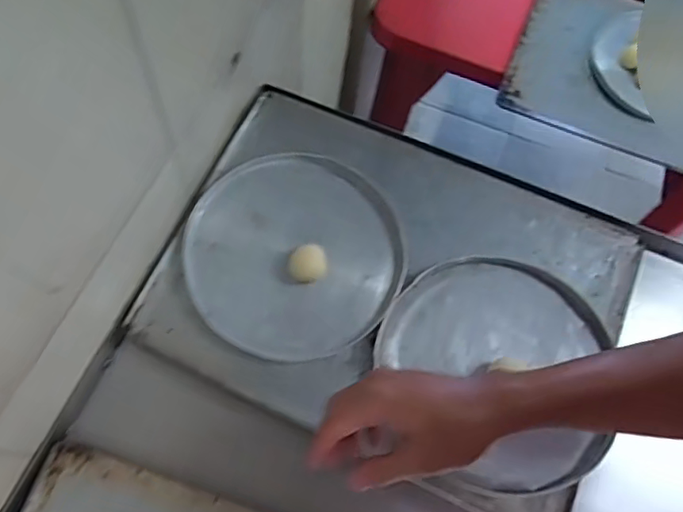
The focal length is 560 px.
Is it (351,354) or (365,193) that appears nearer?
(351,354)

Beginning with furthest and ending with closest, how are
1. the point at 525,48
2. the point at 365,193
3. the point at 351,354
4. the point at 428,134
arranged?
the point at 428,134, the point at 525,48, the point at 365,193, the point at 351,354

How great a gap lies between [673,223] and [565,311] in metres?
0.736

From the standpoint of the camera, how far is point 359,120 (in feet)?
2.153

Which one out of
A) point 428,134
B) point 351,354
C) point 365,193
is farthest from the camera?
point 428,134

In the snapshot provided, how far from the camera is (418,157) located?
0.639 metres

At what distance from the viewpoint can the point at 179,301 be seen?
0.562 meters

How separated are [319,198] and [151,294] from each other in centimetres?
20.6

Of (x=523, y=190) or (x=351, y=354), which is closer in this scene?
(x=351, y=354)

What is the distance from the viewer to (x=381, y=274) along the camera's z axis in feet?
1.954

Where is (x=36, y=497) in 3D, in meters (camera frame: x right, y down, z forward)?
(-0.280, 0.222, 0.499)

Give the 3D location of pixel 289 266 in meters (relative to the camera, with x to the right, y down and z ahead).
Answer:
(-0.056, 0.011, 0.592)

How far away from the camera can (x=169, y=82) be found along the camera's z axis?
1.547 feet

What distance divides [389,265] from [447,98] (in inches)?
48.96

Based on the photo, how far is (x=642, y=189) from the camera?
1.735m

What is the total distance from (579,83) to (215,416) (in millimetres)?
775

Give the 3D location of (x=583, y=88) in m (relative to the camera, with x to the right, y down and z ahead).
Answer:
(0.385, -0.269, 0.939)

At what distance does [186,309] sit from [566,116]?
0.691 metres

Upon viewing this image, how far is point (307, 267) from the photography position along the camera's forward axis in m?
0.586

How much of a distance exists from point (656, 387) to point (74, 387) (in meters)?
0.504

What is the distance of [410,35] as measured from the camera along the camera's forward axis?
1.464 metres

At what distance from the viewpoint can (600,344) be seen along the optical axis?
1.898 ft

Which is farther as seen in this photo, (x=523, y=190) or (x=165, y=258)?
(x=523, y=190)
